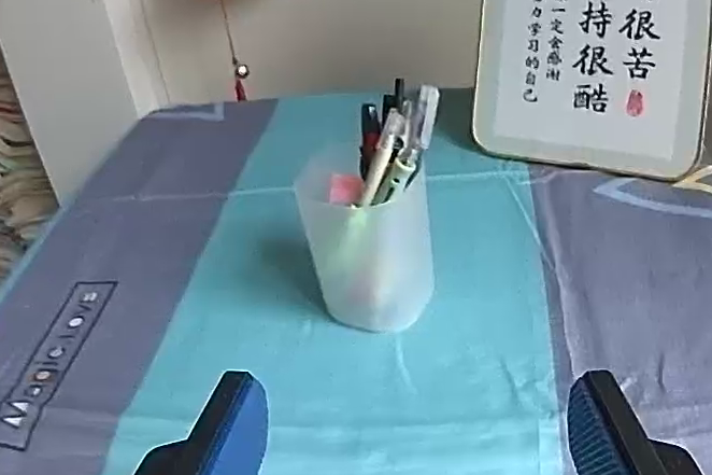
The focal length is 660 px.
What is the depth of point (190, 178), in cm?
58.5
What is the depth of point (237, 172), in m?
0.59
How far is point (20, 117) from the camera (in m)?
1.07
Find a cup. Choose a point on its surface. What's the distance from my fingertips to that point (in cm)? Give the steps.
Where the fingertips would meet: at (426, 395), depth ≈ 12.9 cm
Cup: at (369, 251), depth ≈ 37.1 cm
Ahead = object depth - fingertip depth = 37.1 - 12.9 = 24.2 cm
Right of the fingertips ≈ -3.0 cm
Down from the fingertips ≈ -1.5 cm
Distance = sqrt(ahead^2 + right^2 + down^2) = sqrt(24.2^2 + (-3.0)^2 + (-1.5)^2) = 24.4 cm
